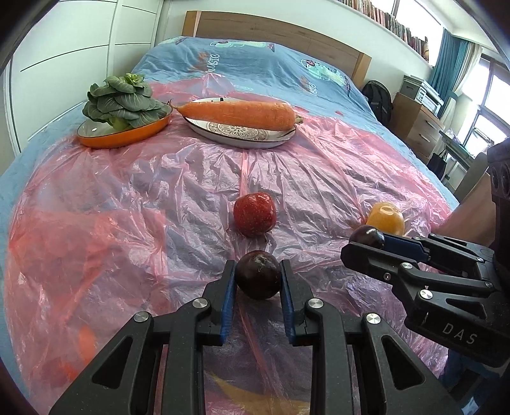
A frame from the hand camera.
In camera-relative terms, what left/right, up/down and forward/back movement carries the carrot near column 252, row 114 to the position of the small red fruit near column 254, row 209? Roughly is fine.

Right by 0 inches, down by 6 inches and back by 5 inches

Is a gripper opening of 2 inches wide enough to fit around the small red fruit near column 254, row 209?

Yep

